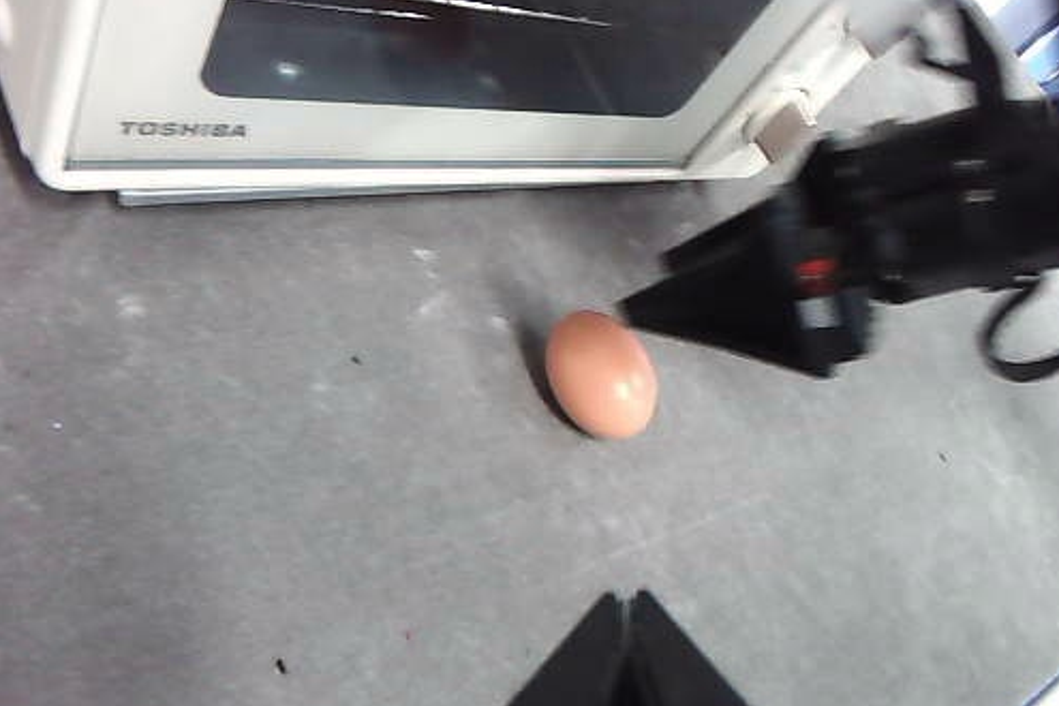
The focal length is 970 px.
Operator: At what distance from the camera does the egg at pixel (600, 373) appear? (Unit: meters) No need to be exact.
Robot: ~0.40 m
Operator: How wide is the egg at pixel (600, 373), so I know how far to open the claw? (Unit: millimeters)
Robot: ~43 mm
